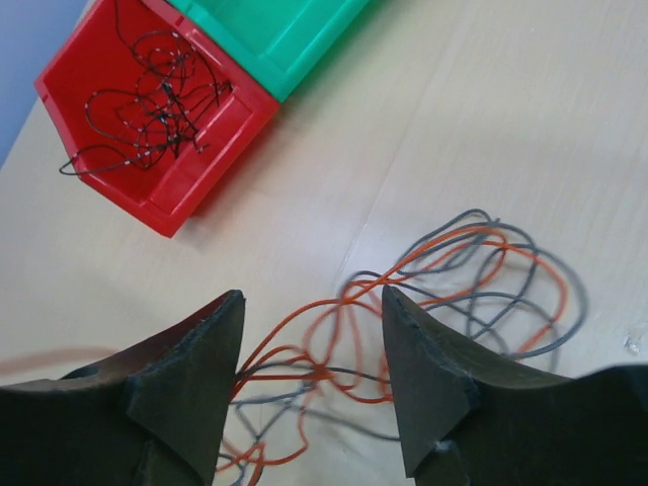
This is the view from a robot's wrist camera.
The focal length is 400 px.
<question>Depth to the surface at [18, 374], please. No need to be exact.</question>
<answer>36 cm</answer>
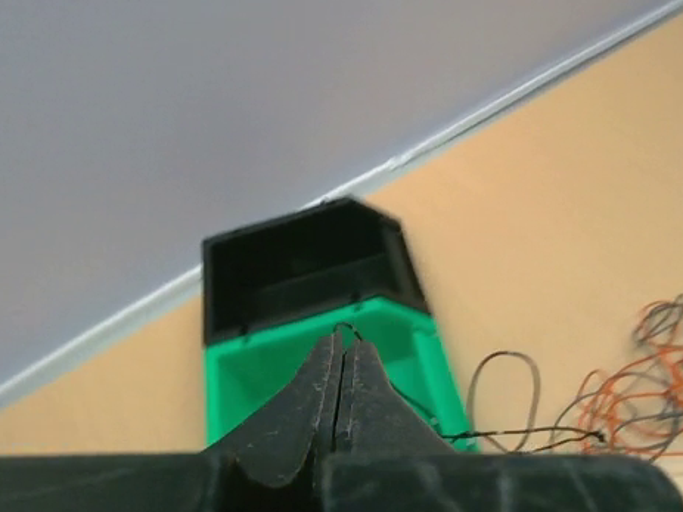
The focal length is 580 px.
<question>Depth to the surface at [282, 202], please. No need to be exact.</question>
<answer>63 cm</answer>
